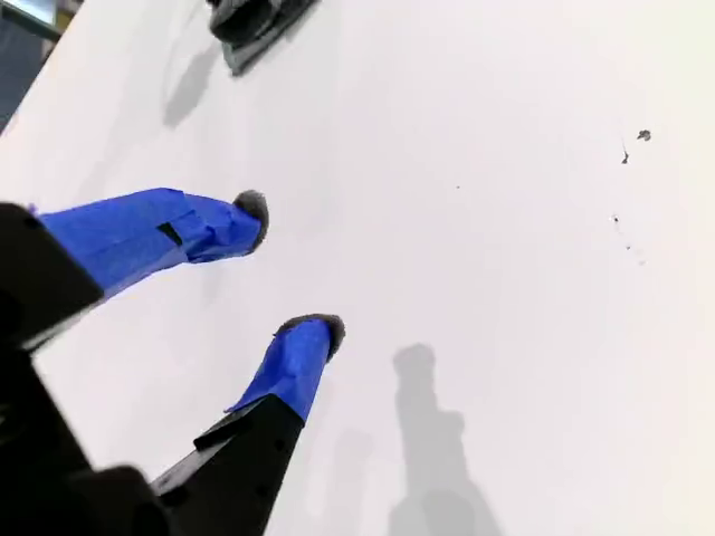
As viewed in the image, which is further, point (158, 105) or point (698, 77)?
point (158, 105)

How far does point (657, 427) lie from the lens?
0.475ft

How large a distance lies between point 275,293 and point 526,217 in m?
0.141

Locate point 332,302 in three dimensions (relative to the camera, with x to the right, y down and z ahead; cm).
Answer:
(-1.4, 1.6, 24.0)

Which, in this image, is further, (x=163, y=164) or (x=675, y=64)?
(x=163, y=164)

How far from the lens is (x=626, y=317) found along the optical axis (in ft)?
0.512

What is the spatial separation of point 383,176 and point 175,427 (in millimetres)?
195

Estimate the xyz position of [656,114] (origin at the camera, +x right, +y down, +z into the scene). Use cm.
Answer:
(9.4, -4.9, 16.2)

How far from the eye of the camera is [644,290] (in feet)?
0.506

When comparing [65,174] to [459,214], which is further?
[65,174]

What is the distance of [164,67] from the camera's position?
444 mm

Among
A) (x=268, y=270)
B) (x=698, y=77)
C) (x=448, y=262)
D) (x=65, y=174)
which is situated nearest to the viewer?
(x=698, y=77)

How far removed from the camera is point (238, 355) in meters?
0.279

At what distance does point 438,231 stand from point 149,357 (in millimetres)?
234

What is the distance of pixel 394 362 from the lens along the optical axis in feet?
0.686

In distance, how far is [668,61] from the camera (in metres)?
0.162

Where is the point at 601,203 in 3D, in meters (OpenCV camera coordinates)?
(0.079, -0.021, 0.168)

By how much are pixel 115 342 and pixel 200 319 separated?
0.112 m

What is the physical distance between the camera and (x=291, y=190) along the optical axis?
11.06 inches

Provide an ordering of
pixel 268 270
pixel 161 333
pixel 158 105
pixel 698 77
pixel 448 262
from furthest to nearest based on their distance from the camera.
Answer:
pixel 158 105, pixel 161 333, pixel 268 270, pixel 448 262, pixel 698 77

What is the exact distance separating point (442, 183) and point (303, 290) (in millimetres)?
90

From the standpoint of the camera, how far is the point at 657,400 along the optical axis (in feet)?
0.480
